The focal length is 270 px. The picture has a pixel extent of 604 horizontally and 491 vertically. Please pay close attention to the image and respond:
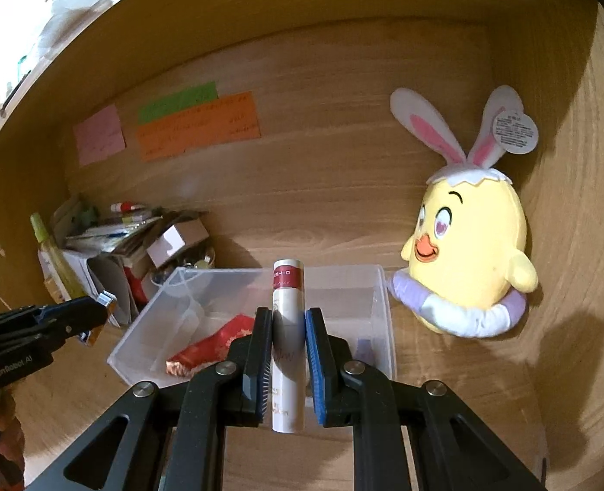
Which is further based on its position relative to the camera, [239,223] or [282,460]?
[239,223]

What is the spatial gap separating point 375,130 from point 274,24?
0.585ft

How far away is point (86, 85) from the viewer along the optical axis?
23.3 centimetres

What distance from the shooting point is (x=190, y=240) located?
361mm

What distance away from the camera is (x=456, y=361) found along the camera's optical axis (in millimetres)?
235

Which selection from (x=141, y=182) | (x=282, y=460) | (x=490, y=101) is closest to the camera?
(x=282, y=460)

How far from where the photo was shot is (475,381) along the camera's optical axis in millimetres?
206

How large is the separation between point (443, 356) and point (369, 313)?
0.349ft

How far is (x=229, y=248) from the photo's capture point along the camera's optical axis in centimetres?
42.3

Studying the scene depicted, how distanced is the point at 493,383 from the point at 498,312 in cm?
8.6

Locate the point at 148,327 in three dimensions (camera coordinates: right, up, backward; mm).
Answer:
(-171, -91, -255)

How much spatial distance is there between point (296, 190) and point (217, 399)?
0.318m

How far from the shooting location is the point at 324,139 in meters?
0.317

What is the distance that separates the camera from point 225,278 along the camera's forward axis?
1.043 feet

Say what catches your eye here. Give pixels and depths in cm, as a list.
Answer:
- red packet (212,344): 28.7 cm
- slim white tube (288,344): 11.2 cm

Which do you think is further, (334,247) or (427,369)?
(334,247)

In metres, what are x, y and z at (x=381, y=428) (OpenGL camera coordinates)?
(0.020, -0.044, -0.052)

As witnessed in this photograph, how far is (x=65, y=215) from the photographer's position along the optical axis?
1.190 ft
